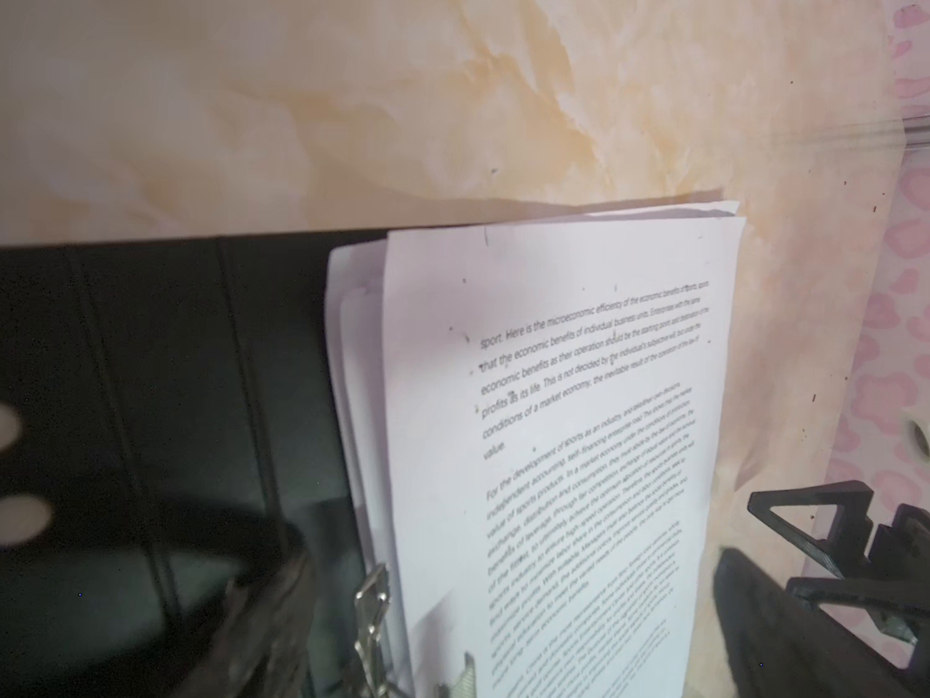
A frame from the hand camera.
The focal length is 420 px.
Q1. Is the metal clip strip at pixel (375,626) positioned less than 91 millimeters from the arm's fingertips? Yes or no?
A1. yes

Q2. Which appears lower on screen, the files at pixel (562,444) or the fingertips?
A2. the fingertips

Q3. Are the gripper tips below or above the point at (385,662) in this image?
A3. above

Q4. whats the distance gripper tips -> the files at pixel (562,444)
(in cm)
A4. 6.4 centimeters

